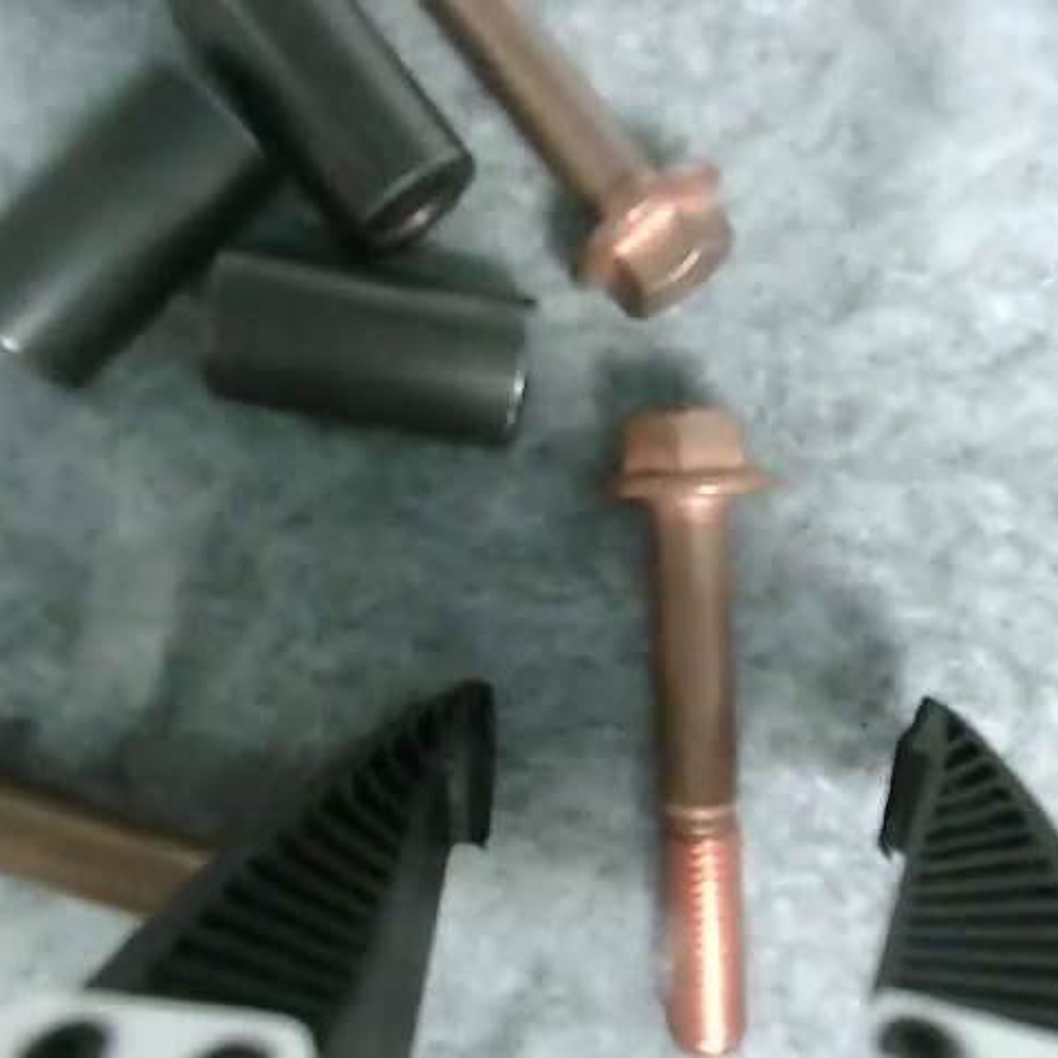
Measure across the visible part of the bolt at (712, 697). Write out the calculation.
Actual size ~ 7.1 cm
Edge pixels: (683, 410), (744, 1013)
Apparent size = sqrt((744 - 683)**2 + (1013 - 410)**2) = 606 px
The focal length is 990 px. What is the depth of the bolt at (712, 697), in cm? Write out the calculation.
Depth = focal length * actual size / apparent size = 990 * 7.1 / 606 = 11.6 cm
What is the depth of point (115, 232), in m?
0.105
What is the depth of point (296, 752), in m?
0.116
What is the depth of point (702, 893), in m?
0.115
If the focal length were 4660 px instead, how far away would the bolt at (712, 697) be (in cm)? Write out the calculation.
Depth = focal length * actual size / apparent size = 4660 * 7.1 / 606 = 54.6 cm
